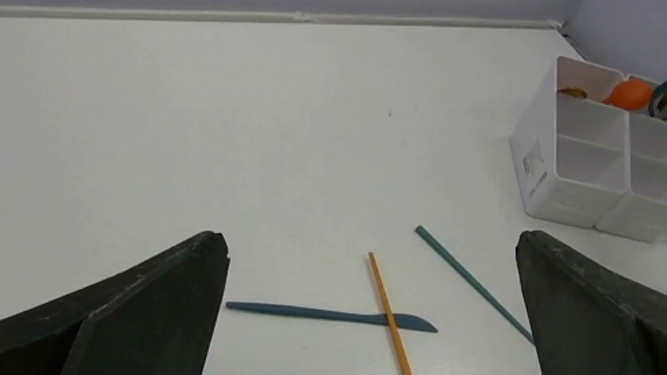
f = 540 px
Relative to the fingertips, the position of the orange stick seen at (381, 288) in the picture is lower.
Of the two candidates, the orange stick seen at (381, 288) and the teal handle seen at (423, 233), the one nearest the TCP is the orange stick.
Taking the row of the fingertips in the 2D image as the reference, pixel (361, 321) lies below it.
